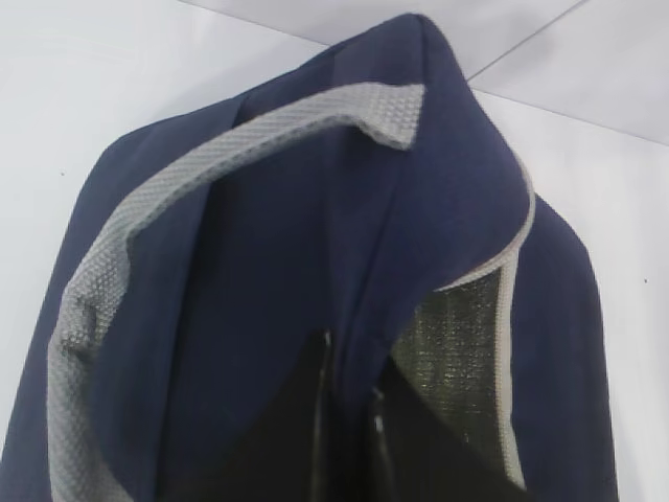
<question>Point [36, 22]: less than 10 cm from camera?
(A) No (B) Yes</question>
<answer>A</answer>
<question>If you measured from the camera, would point [536, 90] or point [14, 65] be closer?
(A) point [536, 90] (B) point [14, 65]</question>
<answer>B</answer>
<question>Please report the distance between the lens and point [601, 64].
(A) 107 cm (B) 50 cm</question>
<answer>B</answer>
<question>I need to know if point [636, 76] is closer than 100 cm to the camera.
(A) No (B) Yes</question>
<answer>B</answer>
<question>am i right that point [206, 97] is further from camera than point [630, 65]
(A) Yes (B) No</question>
<answer>B</answer>
<question>Straight-line distance, point [36, 22] to point [636, 76]?
(A) 35 cm (B) 53 cm (C) 15 cm (D) 23 cm</question>
<answer>B</answer>
<question>How much distance lies between point [14, 65] and point [206, 97], point to point?
(A) 4 cm (B) 7 cm (C) 12 cm</question>
<answer>C</answer>
